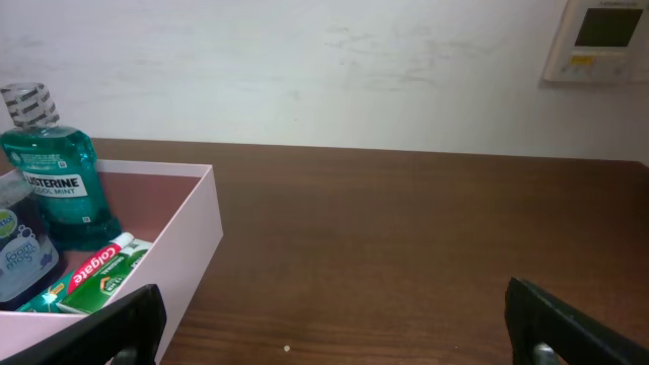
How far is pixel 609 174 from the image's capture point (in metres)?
0.560

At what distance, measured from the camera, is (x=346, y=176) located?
52.9cm

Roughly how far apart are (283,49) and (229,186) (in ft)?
0.802

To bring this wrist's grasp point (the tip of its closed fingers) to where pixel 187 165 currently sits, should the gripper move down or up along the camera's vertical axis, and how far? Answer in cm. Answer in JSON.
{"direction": "up", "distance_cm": 5.1}

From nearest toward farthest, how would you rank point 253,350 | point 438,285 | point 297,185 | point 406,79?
point 253,350 → point 438,285 → point 297,185 → point 406,79

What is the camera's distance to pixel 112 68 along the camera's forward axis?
57.8 cm

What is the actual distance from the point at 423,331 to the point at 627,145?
1.970ft

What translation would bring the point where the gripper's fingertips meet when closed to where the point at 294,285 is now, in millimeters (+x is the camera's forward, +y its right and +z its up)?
(232, -27, -68)

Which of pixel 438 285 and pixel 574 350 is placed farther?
pixel 438 285

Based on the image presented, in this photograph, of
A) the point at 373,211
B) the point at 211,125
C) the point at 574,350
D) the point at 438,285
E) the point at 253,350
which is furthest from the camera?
the point at 211,125

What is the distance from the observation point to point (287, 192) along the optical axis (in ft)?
1.584

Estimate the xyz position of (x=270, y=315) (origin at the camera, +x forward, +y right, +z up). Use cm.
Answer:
(29.5, -4.6, -12.1)

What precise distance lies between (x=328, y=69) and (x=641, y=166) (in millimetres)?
594

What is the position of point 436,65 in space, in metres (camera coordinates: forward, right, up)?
(0.545, 0.191, 0.193)

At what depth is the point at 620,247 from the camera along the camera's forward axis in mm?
389

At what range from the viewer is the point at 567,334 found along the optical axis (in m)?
0.067

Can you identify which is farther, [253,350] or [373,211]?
[373,211]

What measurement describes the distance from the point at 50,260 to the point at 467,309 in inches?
15.59

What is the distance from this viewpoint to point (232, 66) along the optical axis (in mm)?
564

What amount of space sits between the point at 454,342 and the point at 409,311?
0.044m

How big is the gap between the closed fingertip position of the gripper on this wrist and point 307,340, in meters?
0.205

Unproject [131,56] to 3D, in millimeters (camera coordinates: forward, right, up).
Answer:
(565, -330, 217)

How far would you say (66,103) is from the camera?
0.617 m

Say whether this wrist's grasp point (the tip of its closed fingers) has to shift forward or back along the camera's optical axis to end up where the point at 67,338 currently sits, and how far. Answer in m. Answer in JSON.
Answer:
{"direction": "back", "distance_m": 0.031}

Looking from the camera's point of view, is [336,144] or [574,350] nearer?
[574,350]

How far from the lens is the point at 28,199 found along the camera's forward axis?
0.286m

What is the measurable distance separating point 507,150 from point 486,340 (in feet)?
1.457
